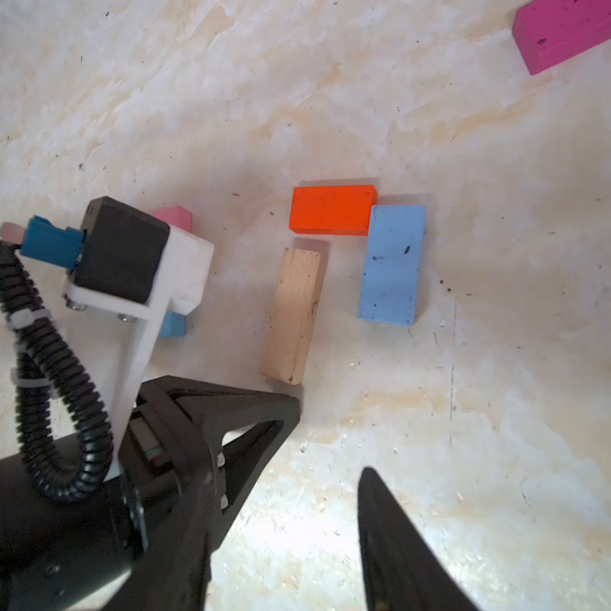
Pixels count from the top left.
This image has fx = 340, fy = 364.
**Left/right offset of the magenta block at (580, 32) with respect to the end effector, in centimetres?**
14.1 cm to the right

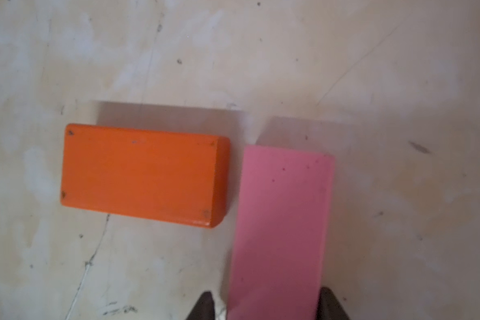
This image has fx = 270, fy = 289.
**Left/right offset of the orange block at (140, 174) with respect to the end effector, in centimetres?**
4.2 cm to the left

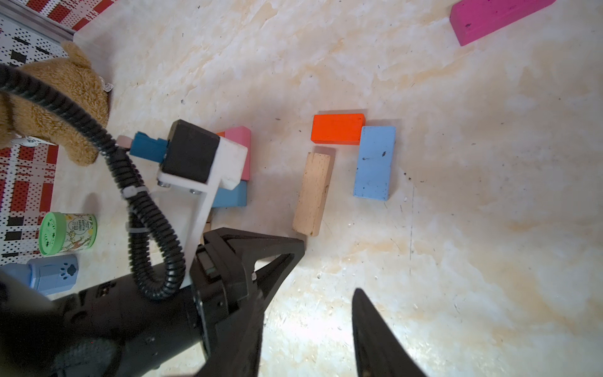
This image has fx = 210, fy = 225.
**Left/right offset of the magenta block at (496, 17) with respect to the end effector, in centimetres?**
14.5 cm to the right

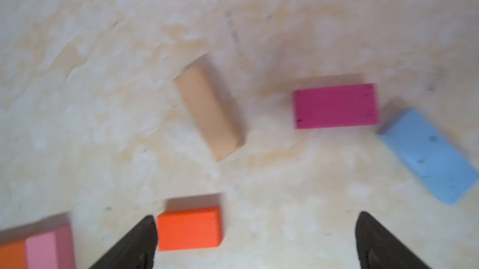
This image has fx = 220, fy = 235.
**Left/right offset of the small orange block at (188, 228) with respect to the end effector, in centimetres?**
5.0 cm to the left

